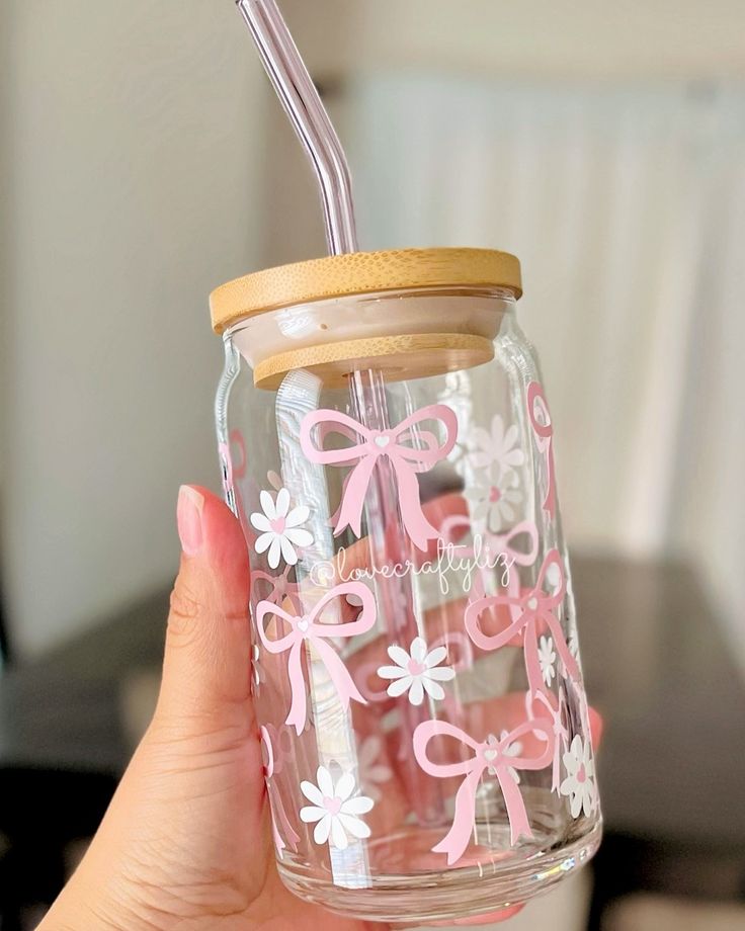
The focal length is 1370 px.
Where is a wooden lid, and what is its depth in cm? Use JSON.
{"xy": [358, 278], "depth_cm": 27.8}
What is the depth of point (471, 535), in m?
0.385
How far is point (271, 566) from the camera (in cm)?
30.8
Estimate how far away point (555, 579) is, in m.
0.319
